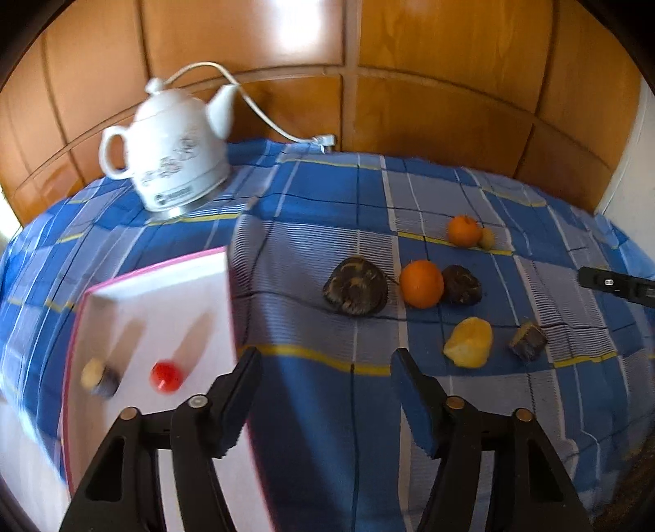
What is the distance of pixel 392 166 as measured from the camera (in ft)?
1.223

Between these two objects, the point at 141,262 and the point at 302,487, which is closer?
the point at 302,487

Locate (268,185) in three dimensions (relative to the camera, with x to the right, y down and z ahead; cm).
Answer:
(-8.0, -14.1, 33.0)

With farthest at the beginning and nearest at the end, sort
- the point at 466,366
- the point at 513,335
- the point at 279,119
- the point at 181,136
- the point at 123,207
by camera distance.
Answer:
the point at 279,119 > the point at 123,207 > the point at 181,136 > the point at 513,335 > the point at 466,366

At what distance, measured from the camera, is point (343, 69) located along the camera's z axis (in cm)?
30.4

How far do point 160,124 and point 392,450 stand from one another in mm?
404

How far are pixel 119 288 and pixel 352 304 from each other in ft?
0.787

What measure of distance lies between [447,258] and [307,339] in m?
0.181

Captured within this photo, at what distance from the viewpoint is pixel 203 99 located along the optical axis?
0.336 m

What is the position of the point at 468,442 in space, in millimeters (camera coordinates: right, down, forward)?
(41, 45, 53)

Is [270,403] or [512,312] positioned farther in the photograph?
[512,312]

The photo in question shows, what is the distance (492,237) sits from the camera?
25.9 cm

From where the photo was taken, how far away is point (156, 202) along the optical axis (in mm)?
279

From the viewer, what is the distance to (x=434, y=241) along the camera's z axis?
27.1 cm

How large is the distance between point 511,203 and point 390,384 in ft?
1.300

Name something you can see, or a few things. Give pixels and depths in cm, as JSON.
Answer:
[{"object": "small red fruit", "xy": [166, 374], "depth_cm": 14.9}, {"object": "white kettle", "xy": [172, 164], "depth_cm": 24.4}, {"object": "small yellowish fruit", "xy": [486, 237], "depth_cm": 25.8}, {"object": "blue checked cloth", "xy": [328, 197], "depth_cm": 30.8}, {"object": "white tray", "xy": [163, 294], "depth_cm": 21.5}]

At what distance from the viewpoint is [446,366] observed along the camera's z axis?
0.182 metres

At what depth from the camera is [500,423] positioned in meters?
0.061
